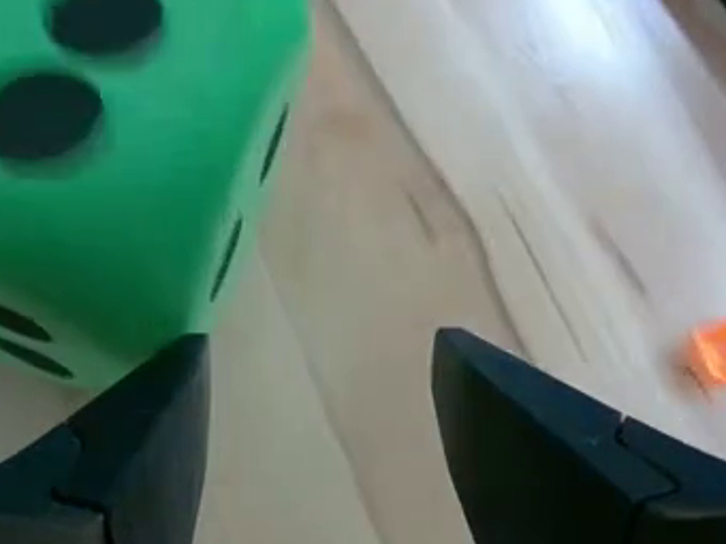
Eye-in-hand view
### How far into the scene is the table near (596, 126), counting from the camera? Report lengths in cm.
21.7cm

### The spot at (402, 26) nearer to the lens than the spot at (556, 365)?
no

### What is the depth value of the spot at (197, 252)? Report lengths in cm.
9.3cm

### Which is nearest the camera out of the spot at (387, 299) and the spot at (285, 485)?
the spot at (285, 485)

